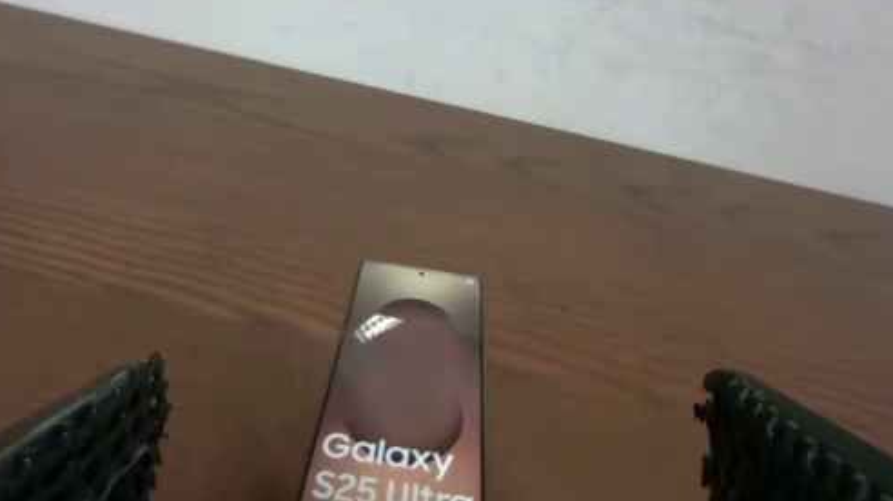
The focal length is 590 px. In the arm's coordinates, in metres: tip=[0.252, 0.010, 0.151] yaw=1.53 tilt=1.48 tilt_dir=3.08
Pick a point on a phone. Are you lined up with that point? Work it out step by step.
Phone: pixel (405, 356)
Where the gripper would land, going straight down: below the picture
Offset right in the picture ≈ 0.011 m
Offset up in the picture ≈ 0.155 m
Picture right, in the arm's axes = (cos(yaw), sin(yaw)) = (cos(1.53), sin(1.53)) = (0.041, 0.999)
Picture up, in the arm's axes = (-sin(yaw), cos(yaw)) = (-0.999, 0.041)
Move = offset right × picture right + offset up × picture up = 0.011 × (0.041, 0.999) + 0.155 × (-0.999, 0.041) = (-0.154, 0.017) m
Goal = tip + move = (0.252, 0.010) + (-0.154, 0.017) = (0.098, 0.027) m
Distance to move = √((-0.154)² + 0.017²) = 0.155 m
Lined up (within 0.02 m)? 0.155 ≥ 0.02, so no
